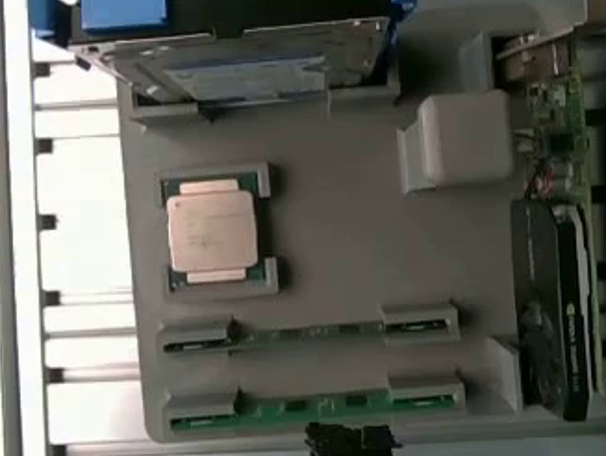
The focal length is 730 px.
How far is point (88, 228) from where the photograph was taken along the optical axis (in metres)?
0.383

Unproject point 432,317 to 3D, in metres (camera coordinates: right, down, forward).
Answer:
(0.062, 0.043, 0.352)

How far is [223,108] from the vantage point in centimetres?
37.0

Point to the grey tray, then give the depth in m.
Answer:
(336, 190), 0.370 m

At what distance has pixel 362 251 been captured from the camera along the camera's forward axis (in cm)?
37.1

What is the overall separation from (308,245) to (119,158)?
109 millimetres

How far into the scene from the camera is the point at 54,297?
387 mm

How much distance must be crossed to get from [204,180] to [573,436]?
0.745ft

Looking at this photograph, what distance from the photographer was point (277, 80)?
0.994 ft

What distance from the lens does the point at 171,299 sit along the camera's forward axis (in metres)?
0.366

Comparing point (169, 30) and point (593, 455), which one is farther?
point (593, 455)

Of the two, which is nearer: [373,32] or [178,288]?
[373,32]

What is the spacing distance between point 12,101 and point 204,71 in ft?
0.532

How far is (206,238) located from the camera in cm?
35.9

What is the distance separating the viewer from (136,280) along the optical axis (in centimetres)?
37.7

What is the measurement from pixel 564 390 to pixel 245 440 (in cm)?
16.5

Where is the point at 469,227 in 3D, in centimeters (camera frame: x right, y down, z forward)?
(8.4, -0.1, 36.8)

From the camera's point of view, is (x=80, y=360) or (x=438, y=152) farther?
(x=80, y=360)
